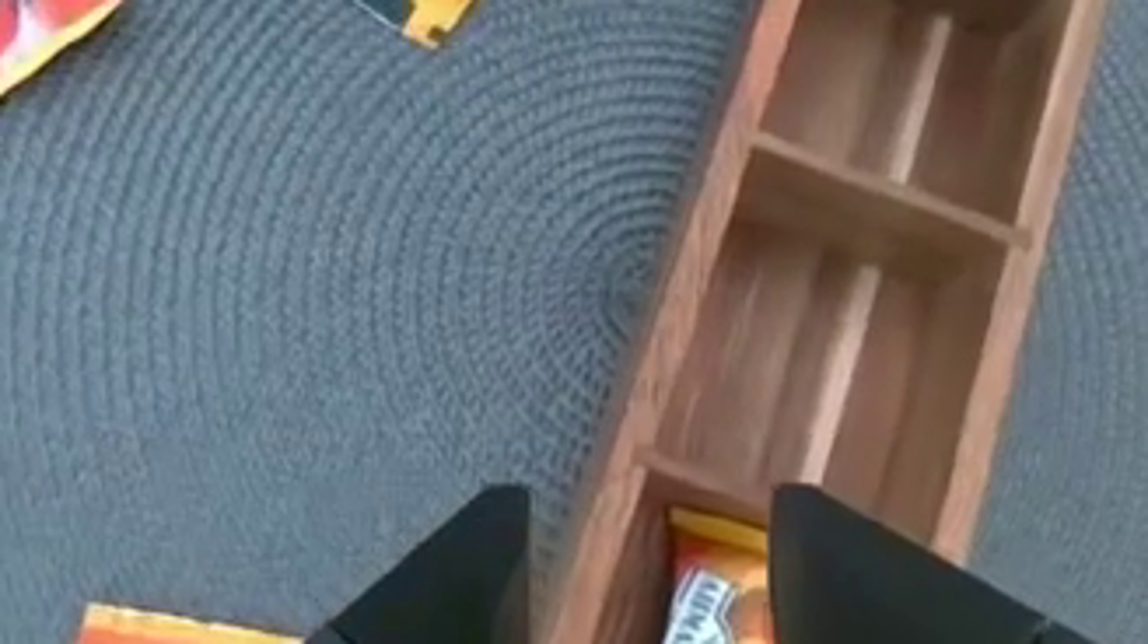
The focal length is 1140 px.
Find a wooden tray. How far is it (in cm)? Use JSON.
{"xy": [827, 355], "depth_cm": 28.8}
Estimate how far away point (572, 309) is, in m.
0.293
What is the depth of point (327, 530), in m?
0.273
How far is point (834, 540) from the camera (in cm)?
9.0
